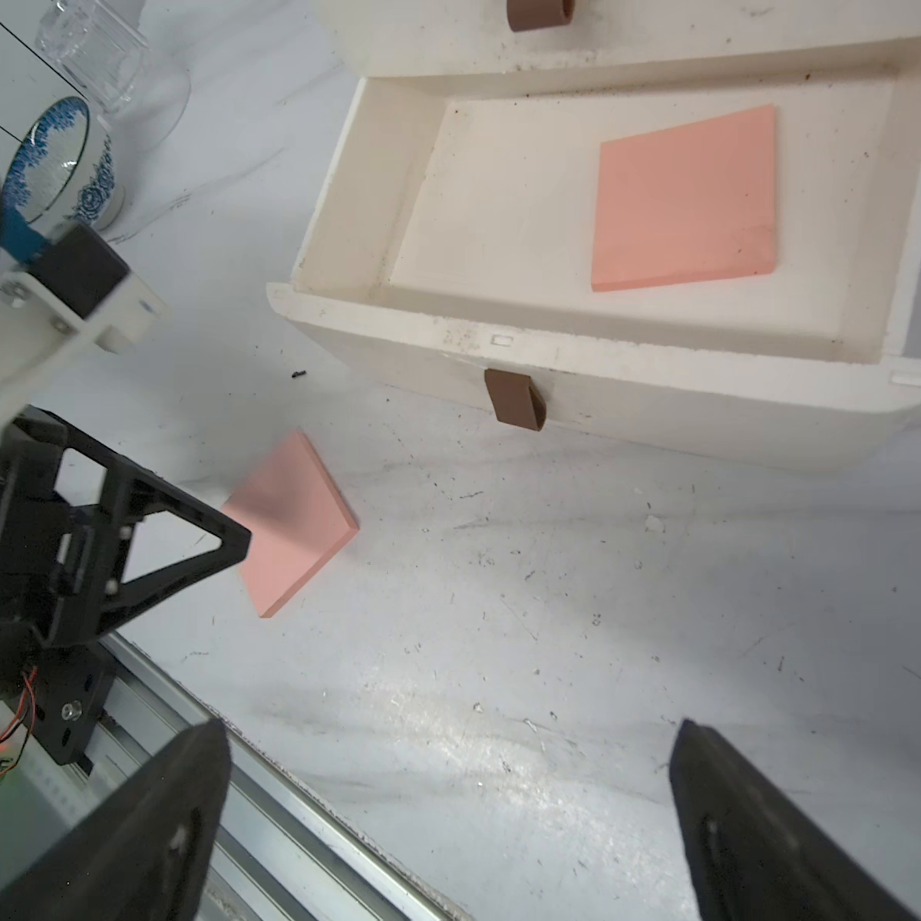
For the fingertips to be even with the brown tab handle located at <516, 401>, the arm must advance 15 cm.
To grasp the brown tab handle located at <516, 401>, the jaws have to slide right.
